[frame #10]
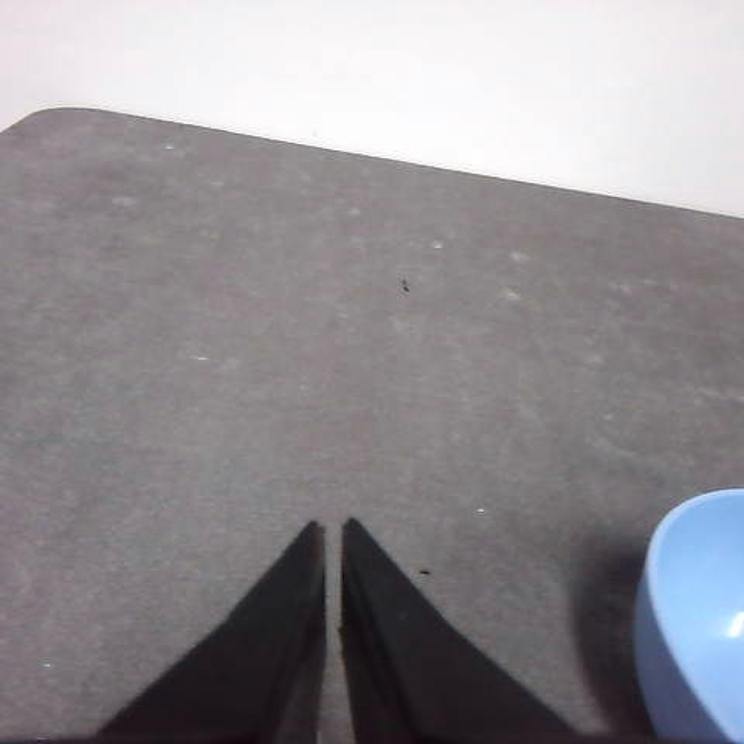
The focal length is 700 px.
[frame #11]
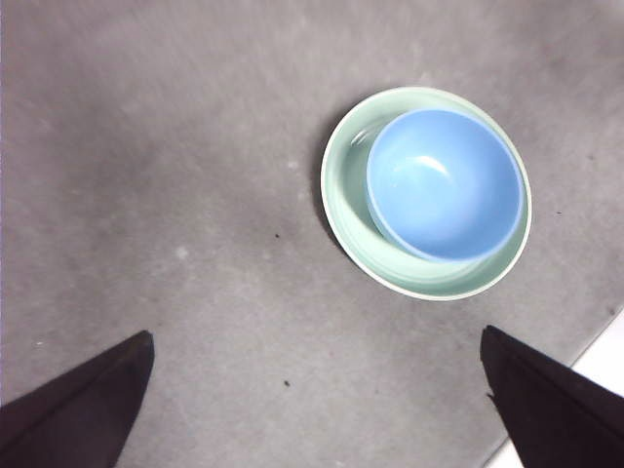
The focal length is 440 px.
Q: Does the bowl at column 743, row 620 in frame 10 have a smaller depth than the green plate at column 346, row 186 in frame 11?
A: yep
